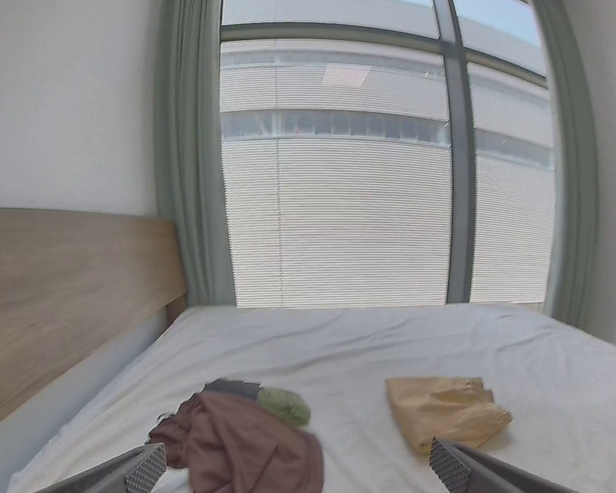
the point at (444, 420) range from camera ... 45 centimeters.
farther from viewpoint the point at (99, 425) vs the point at (284, 490) ... The point at (99, 425).
depth to the point at (312, 125) ... 160 centimeters.
the point at (171, 181) compared to the point at (298, 270), nearer ... The point at (171, 181).
distance from the point at (298, 270) to the point at (501, 248) ... 129 centimeters.
lens-to-point at (501, 248) distance ... 161 centimeters.
the point at (99, 425) / the point at (284, 490) distance ... 42 centimeters.
